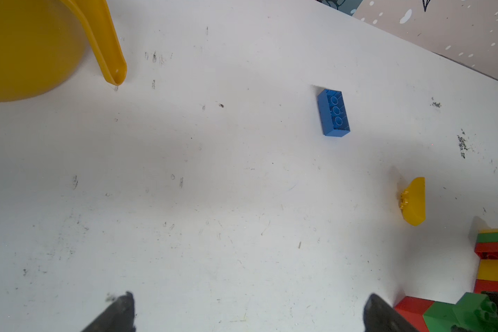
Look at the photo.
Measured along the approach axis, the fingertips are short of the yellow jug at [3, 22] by 12.1 centimetres.
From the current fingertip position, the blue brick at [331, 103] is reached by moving 12.5 centimetres to the right, 1.6 centimetres up and 29.3 centimetres forward.
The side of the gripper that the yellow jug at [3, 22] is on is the left.
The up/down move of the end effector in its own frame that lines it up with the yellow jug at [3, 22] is 10.1 centimetres up.
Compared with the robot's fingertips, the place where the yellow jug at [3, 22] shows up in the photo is higher.
